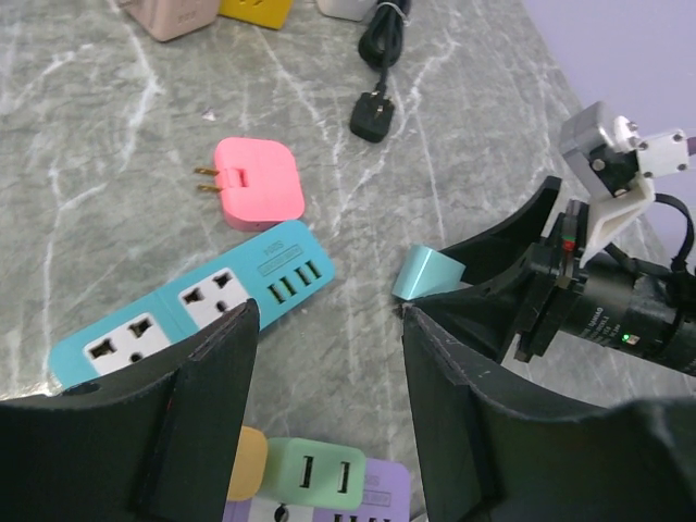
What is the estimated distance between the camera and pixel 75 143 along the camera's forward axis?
256 mm

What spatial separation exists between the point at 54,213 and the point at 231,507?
184 mm

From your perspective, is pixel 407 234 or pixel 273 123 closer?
pixel 273 123

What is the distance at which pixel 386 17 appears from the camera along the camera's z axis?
424mm

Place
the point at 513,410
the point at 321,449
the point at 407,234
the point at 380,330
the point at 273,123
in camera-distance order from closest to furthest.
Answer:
the point at 513,410 → the point at 321,449 → the point at 380,330 → the point at 273,123 → the point at 407,234

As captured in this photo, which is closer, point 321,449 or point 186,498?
point 186,498

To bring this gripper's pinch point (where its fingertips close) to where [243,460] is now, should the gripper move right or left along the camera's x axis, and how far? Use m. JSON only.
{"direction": "left", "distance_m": 0.036}

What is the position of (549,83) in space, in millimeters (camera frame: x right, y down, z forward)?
(304, -270, 631)

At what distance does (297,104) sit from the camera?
0.359m

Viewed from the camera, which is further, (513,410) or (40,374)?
(40,374)

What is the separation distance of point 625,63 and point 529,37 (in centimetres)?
14.4

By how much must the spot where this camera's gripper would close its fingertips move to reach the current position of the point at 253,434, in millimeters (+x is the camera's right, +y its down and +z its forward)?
(-33, 54, 28)

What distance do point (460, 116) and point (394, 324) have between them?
27.5 centimetres

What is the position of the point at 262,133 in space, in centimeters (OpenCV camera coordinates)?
(-6.5, -10.1, 32.9)

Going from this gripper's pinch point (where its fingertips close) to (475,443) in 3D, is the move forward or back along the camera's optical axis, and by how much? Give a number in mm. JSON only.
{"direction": "back", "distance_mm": 82}

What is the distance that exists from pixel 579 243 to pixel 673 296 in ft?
0.212

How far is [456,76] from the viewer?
503mm

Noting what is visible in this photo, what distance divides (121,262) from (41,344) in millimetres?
57

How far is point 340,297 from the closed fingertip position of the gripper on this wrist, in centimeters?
16.1

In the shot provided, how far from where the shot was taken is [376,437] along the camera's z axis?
0.284 m

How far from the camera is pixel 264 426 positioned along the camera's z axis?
251 mm

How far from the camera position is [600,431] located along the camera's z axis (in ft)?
0.132

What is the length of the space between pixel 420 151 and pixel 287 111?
5.45 inches

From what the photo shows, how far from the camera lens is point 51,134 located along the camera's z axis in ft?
0.824

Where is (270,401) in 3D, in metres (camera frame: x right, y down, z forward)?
(-0.046, 0.084, 0.258)

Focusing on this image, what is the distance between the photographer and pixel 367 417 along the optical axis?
0.937 ft

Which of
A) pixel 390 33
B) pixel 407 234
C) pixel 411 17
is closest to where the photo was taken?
pixel 407 234
